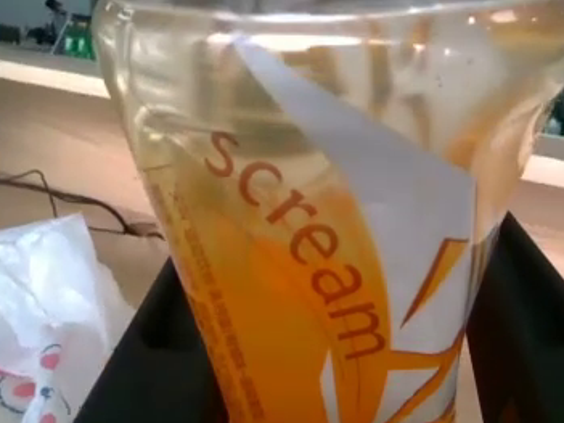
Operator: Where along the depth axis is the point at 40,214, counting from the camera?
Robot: About 63.6 centimetres
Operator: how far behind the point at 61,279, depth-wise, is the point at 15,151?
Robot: About 37.1 centimetres
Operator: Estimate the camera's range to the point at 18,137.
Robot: About 72.7 centimetres
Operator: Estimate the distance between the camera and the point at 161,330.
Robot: About 8.8 centimetres
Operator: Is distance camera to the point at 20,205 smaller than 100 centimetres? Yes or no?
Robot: Yes
